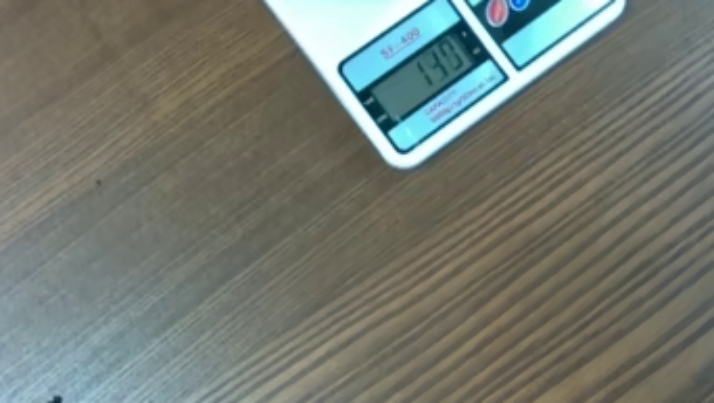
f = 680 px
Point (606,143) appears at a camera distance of 34.1 cm.
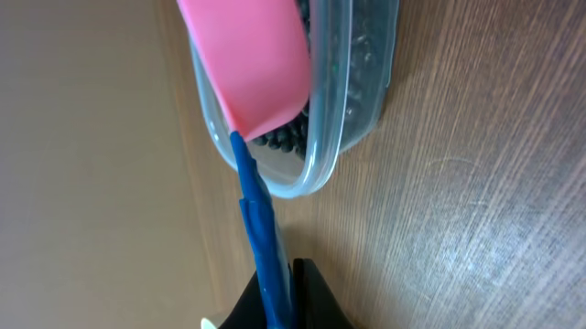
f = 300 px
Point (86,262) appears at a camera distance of 48.4 cm.
